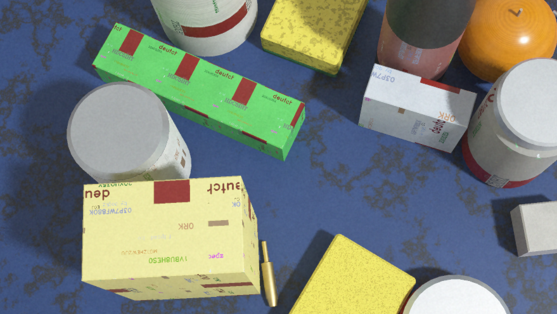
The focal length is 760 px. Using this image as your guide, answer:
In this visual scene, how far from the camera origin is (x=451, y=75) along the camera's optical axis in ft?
2.142

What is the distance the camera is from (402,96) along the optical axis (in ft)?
1.877

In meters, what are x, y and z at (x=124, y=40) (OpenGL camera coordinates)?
(-0.129, 0.097, -0.631)

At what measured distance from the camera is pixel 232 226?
1.545 feet

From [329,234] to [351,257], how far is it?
3.8 centimetres

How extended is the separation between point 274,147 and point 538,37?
0.223 m

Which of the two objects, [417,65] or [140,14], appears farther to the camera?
[140,14]

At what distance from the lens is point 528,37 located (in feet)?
1.915

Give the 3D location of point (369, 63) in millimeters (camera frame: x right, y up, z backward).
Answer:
(79, 82, -659)

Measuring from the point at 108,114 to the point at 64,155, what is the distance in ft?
0.422

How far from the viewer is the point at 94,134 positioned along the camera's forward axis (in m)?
0.536

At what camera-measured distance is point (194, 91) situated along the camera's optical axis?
2.023ft

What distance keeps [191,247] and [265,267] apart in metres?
0.148

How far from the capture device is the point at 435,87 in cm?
57.3

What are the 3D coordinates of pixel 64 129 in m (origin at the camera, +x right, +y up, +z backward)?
(-0.185, 0.024, -0.655)

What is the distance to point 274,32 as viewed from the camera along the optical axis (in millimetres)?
636

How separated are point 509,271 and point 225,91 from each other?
0.271 meters

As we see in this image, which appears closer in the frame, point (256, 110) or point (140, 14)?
point (256, 110)

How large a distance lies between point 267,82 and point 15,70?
0.738ft

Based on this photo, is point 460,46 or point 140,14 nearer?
point 460,46

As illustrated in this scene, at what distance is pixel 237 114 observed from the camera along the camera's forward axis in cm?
61.0

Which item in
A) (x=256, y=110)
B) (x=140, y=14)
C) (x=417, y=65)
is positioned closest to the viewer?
(x=417, y=65)

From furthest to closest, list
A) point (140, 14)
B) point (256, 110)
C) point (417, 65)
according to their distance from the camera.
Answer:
point (140, 14)
point (256, 110)
point (417, 65)
